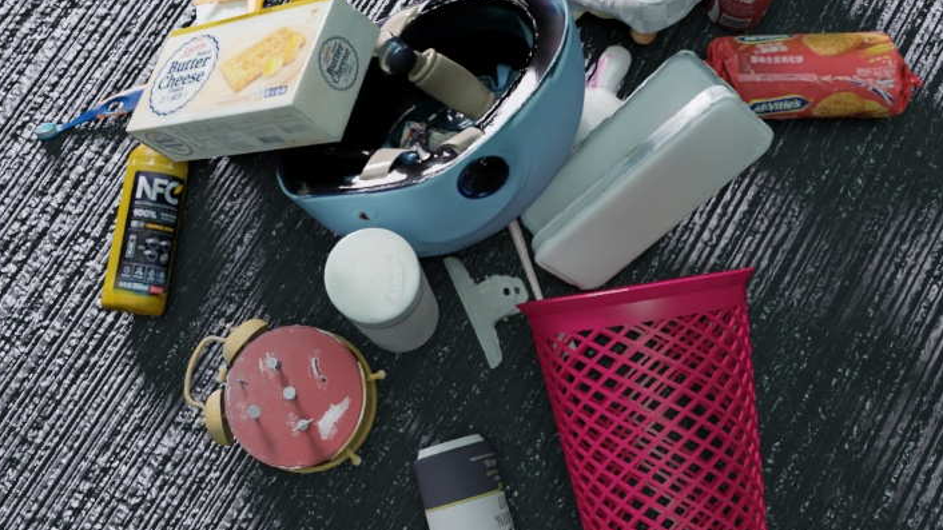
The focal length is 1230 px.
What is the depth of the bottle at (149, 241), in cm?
104.7
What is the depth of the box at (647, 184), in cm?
101.1
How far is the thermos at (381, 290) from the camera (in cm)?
92.8
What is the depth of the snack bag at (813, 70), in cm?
103.9
